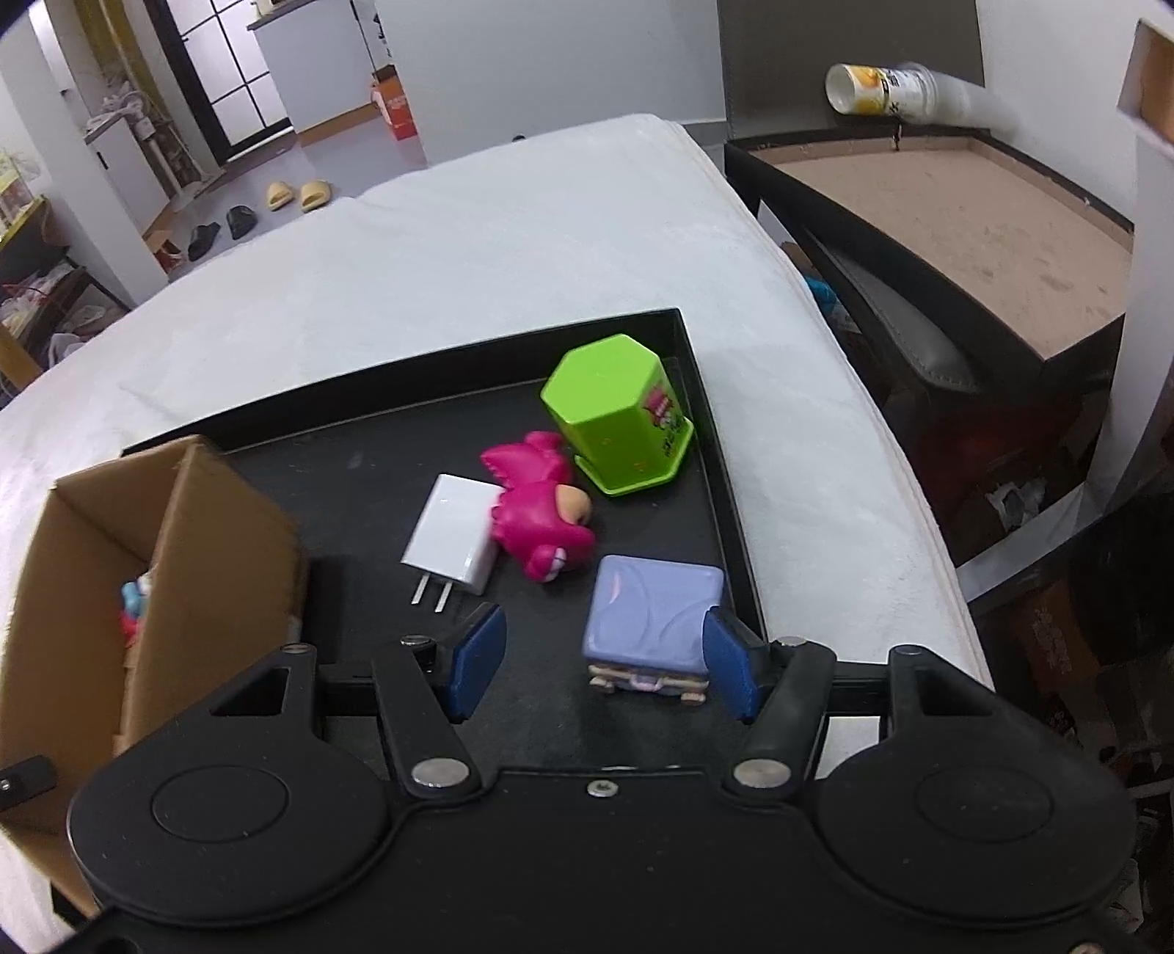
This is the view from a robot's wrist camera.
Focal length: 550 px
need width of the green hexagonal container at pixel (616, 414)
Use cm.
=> Roughly 4.9 centimeters.
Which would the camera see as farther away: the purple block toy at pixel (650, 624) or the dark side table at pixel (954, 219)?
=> The dark side table.
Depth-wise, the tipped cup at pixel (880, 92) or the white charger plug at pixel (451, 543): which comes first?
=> The white charger plug.
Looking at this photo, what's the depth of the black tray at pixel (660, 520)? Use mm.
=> Roughly 241 millimeters.
